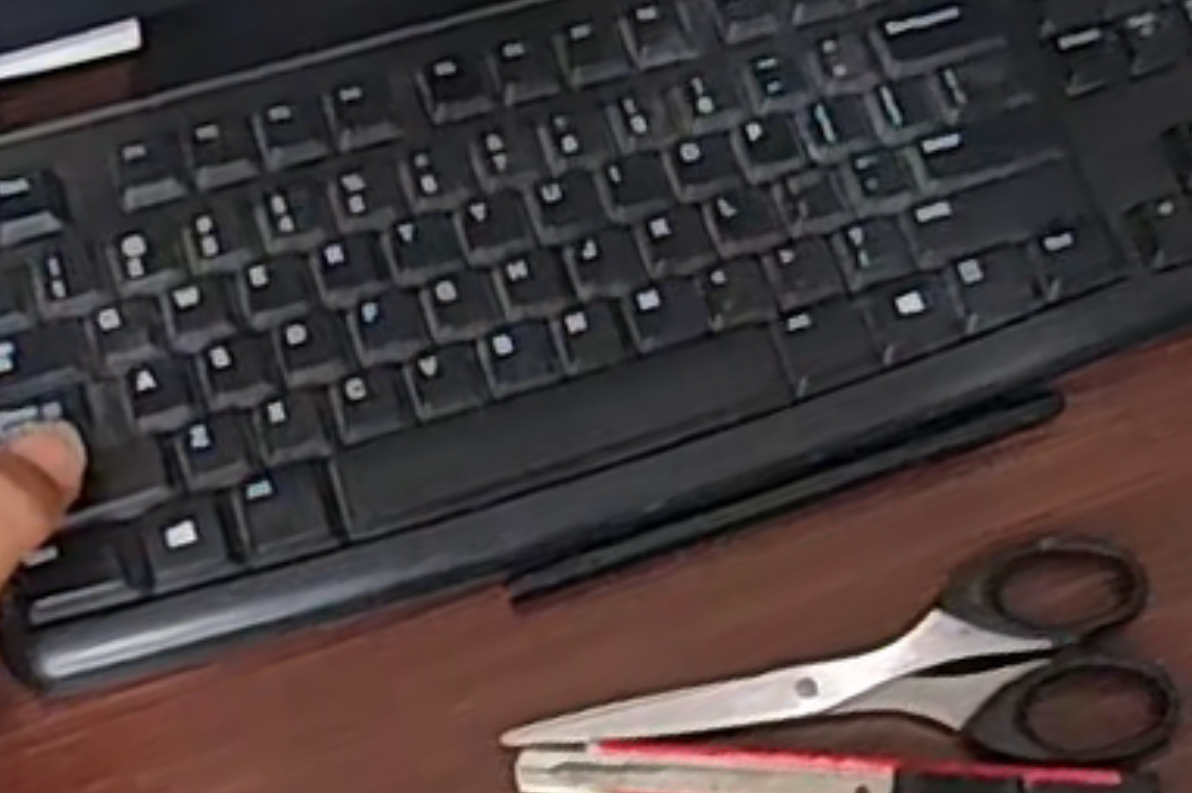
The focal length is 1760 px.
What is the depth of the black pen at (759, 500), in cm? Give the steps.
Edge pixels: (506, 592), (1064, 398)
Actual size parallel to the image plane ≈ 14.8 cm
Size in pixels = √((1064 - 506)² + (592 - 398)²) = 591 px
Distance = focal length · actual size / size in pixels = 1760 · 14.8 / 591 = 44.1 cm
